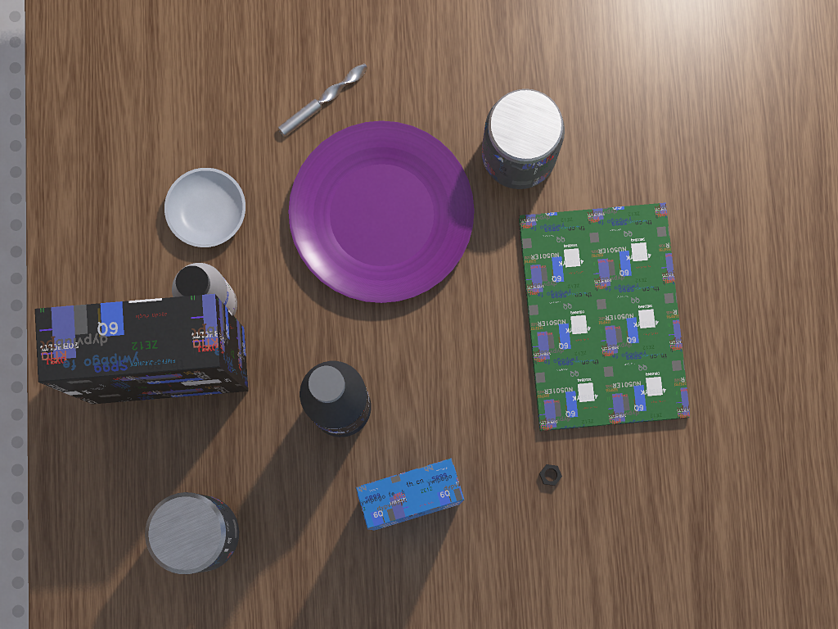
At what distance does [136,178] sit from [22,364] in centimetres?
78.0

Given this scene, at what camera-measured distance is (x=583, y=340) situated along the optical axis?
1520 millimetres

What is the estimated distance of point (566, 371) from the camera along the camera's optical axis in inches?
59.65

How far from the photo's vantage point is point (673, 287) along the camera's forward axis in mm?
1527

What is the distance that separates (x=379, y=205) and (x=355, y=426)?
0.777 feet

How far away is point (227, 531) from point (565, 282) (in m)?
0.411

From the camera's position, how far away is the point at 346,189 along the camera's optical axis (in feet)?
5.095

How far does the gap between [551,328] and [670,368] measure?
4.84 inches

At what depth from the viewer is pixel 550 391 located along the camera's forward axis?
151.2 cm

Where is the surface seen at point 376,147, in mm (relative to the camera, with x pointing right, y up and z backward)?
(-43, 169, -1552)

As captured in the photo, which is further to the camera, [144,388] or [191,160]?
[191,160]

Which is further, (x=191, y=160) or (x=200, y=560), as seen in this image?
(x=191, y=160)

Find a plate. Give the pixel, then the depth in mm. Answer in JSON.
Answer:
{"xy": [381, 211], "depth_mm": 1550}

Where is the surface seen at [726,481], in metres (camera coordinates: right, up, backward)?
(0.302, -0.165, -1.513)

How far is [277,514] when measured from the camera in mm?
1510

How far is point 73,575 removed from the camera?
1502 millimetres

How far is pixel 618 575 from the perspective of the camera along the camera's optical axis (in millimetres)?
1500
